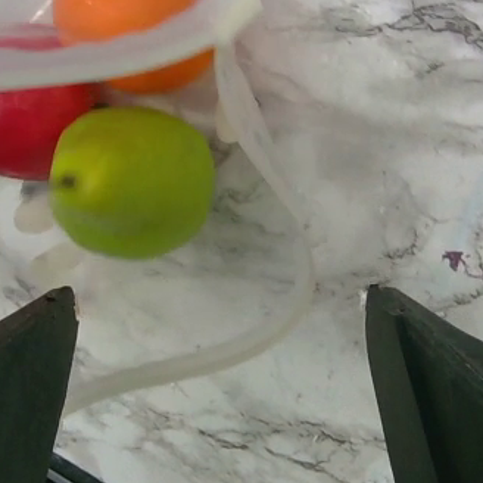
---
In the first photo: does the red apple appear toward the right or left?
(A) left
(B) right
(A)
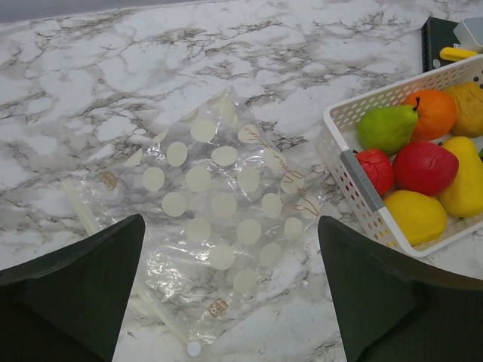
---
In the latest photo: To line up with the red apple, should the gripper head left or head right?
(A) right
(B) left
(A)
